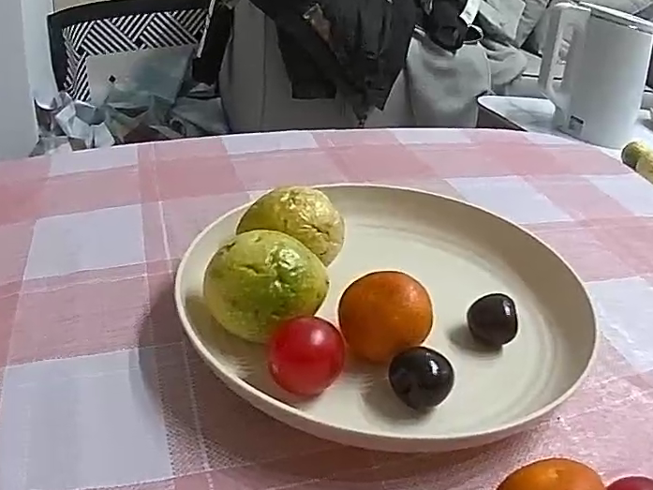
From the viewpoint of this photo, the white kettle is twenty-nine inches away.
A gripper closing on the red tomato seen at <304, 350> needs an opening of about one inch.
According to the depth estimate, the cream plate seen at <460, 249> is thirteen inches from the camera.
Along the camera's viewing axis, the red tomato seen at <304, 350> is nine inches out.
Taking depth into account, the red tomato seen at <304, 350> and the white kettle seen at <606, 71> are thirty-two inches apart.
